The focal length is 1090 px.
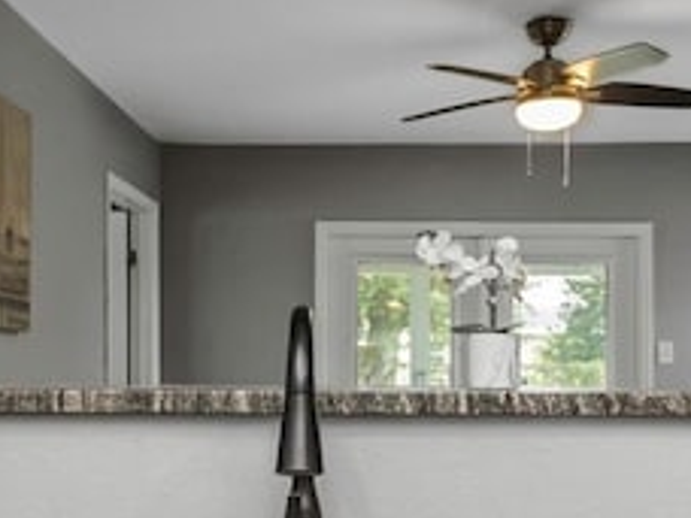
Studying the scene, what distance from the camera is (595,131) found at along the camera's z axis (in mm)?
5791

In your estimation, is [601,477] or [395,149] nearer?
[601,477]

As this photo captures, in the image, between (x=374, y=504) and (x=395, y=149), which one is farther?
(x=395, y=149)

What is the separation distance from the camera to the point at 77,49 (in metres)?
4.25

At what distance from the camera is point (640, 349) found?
20.1ft

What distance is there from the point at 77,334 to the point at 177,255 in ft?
7.29

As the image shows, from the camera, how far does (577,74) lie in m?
3.90

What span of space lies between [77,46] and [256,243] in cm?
223

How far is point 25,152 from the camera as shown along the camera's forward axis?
3556 millimetres

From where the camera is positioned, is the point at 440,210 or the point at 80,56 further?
the point at 440,210

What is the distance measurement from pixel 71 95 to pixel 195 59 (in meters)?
0.50

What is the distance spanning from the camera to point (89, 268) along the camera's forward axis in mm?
4255

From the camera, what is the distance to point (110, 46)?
4.23m

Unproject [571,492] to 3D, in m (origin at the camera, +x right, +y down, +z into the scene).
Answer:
(0.28, 0.29, 1.32)

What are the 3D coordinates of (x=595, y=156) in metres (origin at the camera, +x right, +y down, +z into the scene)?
(1.42, -0.57, 6.16)

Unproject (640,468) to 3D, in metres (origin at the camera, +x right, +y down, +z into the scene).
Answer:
(0.37, 0.26, 1.32)

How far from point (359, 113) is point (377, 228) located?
3.16 feet

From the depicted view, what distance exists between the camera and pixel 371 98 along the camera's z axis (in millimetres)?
5183

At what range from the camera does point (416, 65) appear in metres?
4.59

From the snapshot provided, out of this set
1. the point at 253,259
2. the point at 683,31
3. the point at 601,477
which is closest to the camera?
the point at 601,477

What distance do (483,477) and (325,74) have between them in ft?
11.8

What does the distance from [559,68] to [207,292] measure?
2893mm

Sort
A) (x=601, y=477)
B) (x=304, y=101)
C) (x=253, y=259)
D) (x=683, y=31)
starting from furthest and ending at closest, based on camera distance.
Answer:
(x=253, y=259), (x=304, y=101), (x=683, y=31), (x=601, y=477)
